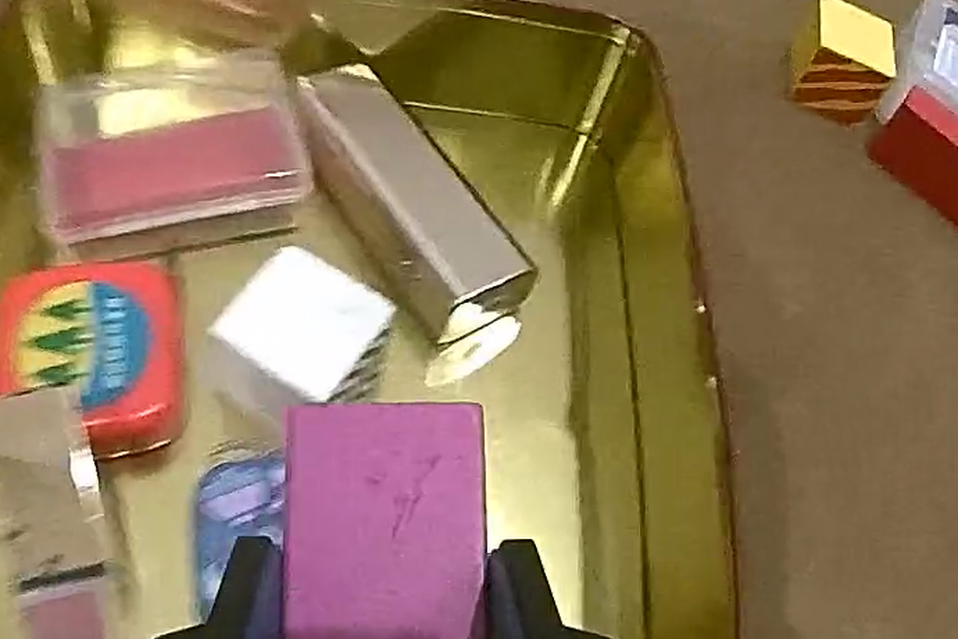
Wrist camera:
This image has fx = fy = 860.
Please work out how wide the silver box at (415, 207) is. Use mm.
About 29 mm across.
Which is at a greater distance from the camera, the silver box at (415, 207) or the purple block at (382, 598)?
Probably the silver box.
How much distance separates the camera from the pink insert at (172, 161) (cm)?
It's roughly 21.1 cm from the lens.
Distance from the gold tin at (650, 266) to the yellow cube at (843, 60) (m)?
Approximately 0.114 m.
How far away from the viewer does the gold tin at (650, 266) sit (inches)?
7.9 in or so.
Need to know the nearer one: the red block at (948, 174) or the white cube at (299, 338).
The white cube is nearer the lens.
